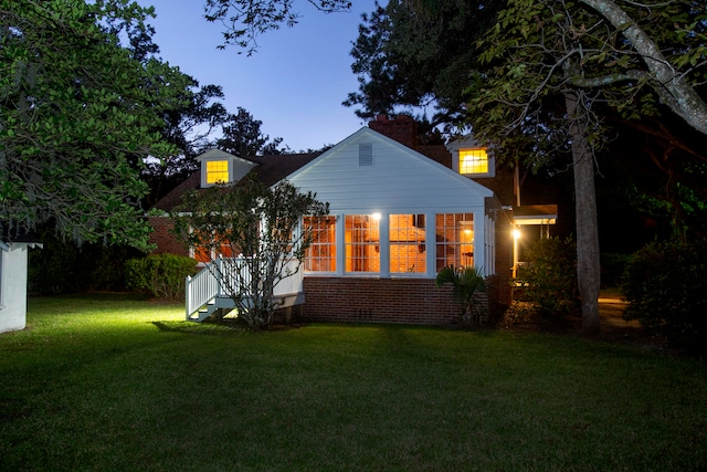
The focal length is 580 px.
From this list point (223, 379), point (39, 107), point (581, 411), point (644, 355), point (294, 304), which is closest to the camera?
point (39, 107)

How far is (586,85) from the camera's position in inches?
261

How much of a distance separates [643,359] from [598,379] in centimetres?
233

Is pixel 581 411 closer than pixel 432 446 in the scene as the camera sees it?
No

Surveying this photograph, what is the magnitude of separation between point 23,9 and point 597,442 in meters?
6.85

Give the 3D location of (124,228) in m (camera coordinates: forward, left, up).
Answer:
(5.29, 2.08, 0.07)

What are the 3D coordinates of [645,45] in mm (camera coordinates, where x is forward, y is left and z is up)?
(5906, -2968, 1930)

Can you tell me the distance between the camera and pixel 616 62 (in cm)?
653

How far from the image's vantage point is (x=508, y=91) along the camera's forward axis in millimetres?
6762

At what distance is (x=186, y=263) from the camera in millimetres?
20672

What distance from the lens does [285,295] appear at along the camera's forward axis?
51.3 feet

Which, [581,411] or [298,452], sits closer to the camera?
[298,452]

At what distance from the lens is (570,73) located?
285 inches

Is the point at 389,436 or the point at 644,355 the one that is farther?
the point at 644,355

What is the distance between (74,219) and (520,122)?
5.46 meters

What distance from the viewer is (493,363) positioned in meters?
10.2

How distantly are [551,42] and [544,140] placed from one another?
1.66m

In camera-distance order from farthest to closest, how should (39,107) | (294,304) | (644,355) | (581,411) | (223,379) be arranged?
1. (294,304)
2. (644,355)
3. (223,379)
4. (581,411)
5. (39,107)

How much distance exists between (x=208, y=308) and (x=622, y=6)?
12.1 meters

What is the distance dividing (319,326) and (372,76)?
1721 cm

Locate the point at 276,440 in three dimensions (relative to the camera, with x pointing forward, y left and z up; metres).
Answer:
(6.13, 0.81, -2.15)

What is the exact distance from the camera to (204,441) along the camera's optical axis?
609 centimetres

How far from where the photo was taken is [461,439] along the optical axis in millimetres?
6113
